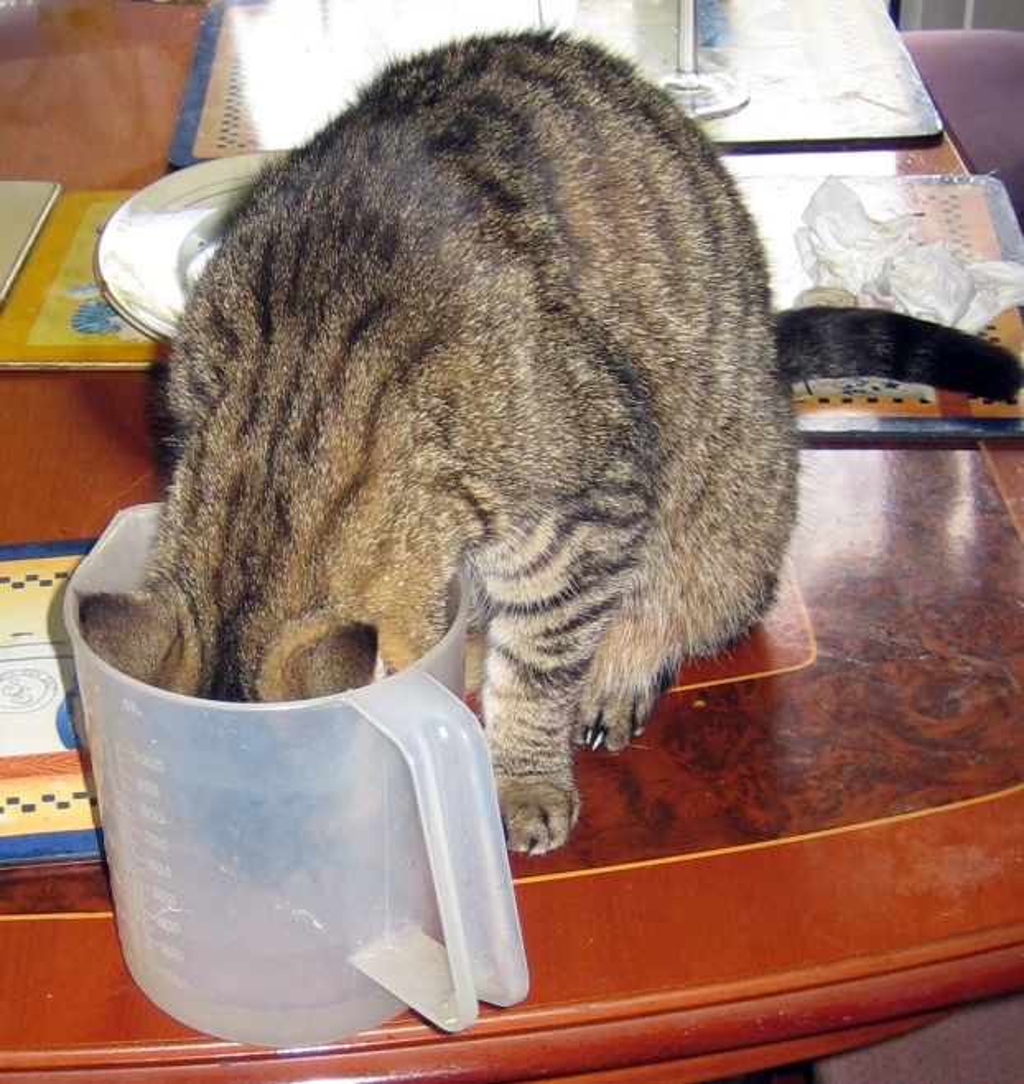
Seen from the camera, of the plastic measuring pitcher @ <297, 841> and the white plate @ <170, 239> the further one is the white plate.
